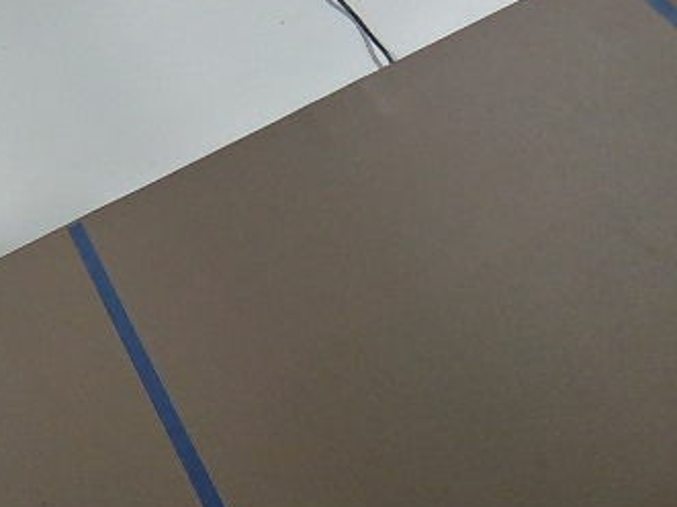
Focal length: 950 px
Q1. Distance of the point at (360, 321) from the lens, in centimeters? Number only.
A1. 54.5

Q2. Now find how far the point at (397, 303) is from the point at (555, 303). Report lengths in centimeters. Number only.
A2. 8.5

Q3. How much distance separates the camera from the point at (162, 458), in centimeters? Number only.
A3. 50.5

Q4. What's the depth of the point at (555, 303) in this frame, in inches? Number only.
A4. 21.4

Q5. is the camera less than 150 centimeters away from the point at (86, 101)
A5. yes

